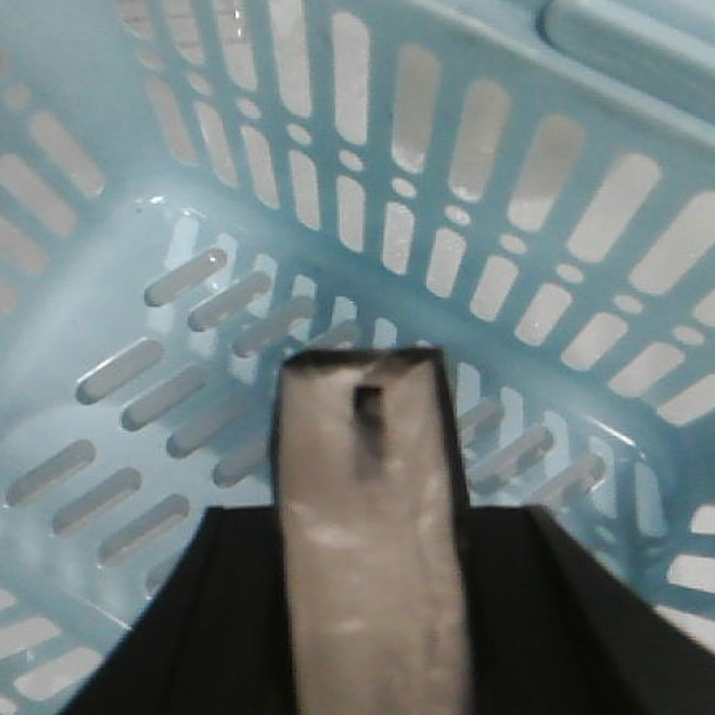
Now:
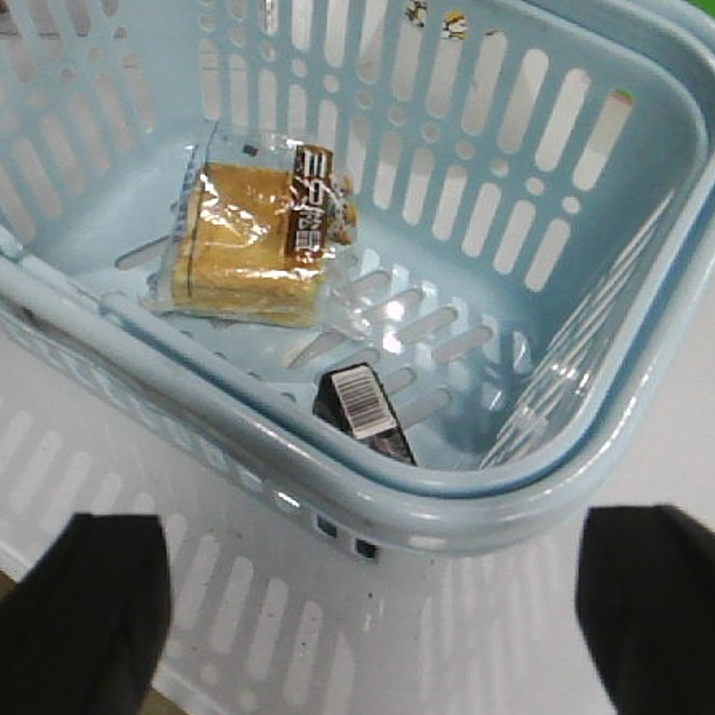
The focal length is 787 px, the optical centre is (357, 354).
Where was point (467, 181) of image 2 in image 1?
[572, 303]
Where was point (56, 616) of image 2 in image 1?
on the gripper
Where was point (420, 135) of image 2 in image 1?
[498, 242]
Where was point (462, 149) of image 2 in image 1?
[566, 271]
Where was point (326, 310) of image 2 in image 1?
hidden
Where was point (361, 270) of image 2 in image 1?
hidden
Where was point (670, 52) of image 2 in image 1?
out of view
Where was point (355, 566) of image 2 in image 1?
out of view
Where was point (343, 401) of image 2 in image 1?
hidden
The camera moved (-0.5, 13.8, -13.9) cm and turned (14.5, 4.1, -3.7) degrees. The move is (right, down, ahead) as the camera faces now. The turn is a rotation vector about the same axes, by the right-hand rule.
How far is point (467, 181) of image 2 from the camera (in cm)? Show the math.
Same point in image 1: (572, 303)
Lens distortion: small
Without the rotation = (572, 303) rotated by (-14.5, -4.1, 3.7) degrees = (512, 515)
Parallax in y = 515 - 181 = 334 px
Pixels from centre = 515 - 354 = 161 px
Depth = (focal length * move down - pixels from centre * move ahead) / parallax = (787 * 13.8 - 161 * (-13.9)) / 334 = (10860.6 - (-2237.9)) / 334 = 13098.5 / 334 = 39.2 cm
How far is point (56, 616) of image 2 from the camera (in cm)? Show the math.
Same point in image 1: it moves with the camera, so can't triangulate
Estimated depth ≈ 8.7 cm
